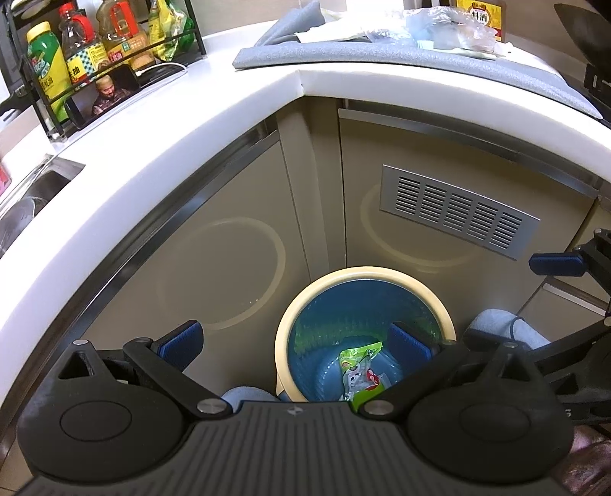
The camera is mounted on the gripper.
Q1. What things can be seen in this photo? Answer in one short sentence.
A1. A white counter with bottles in a black rack, a grey-blue cloth, plastic packaging, cabinets, a sink, a bin and a black gripper are in view.

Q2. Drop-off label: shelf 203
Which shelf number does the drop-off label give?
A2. Shelf 203

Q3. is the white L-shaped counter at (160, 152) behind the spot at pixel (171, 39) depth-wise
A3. nope

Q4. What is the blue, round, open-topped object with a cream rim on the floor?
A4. A bin or bucket

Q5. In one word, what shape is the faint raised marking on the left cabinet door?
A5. Circle

